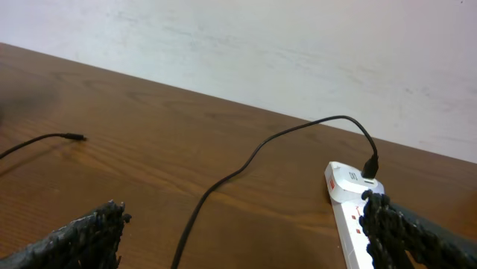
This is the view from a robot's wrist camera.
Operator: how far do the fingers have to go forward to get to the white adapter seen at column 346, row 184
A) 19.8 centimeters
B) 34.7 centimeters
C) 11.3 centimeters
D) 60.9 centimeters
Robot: A)
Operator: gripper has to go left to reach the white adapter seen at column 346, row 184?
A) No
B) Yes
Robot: A)
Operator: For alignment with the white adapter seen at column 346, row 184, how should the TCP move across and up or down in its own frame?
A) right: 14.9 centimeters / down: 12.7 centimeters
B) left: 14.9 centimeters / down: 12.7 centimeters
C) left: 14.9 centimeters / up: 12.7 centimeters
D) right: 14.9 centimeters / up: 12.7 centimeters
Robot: A)
